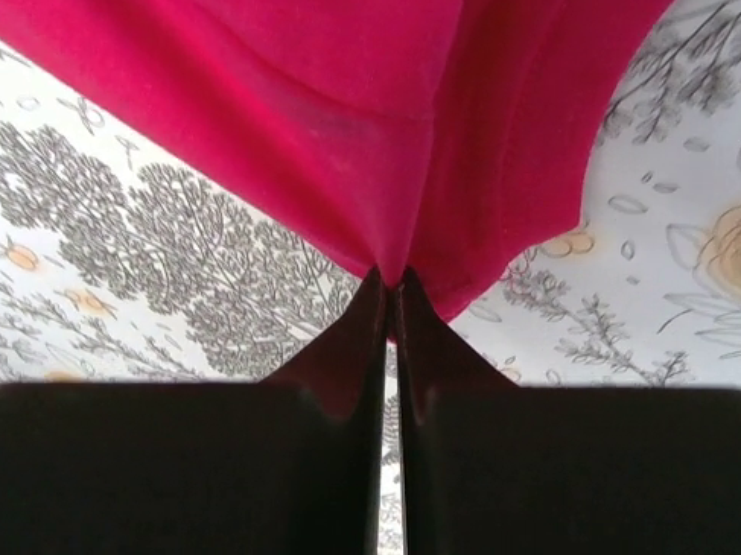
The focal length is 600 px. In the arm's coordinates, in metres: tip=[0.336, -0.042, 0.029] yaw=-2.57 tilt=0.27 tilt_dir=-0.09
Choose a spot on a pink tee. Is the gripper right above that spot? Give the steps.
Pink tee: pixel (291, 58)
Where the gripper would land: (407, 229)
Gap right in the image ≈ -0.022 m
Gap up in the image ≈ 0.055 m
Image right, in the arm's axes = (cos(yaw), sin(yaw)) = (cos(-2.57), sin(-2.57)) = (-0.841, -0.541)
Image up, in the arm's axes = (-sin(yaw), cos(yaw)) = (0.541, -0.841)
Move = gap right * image right + gap up * image up = -0.022 * (-0.841, -0.541) + 0.055 * (0.541, -0.841) = (0.048, -0.034) m
New position = tip + move = (0.336, -0.042) + (0.048, -0.034) = (0.384, -0.076) m
Length of the move = sqrt(0.048^2 + (-0.034)^2) = 0.059 m
Lined up (within 0.02 m)? 0.059 >= 0.02, so no
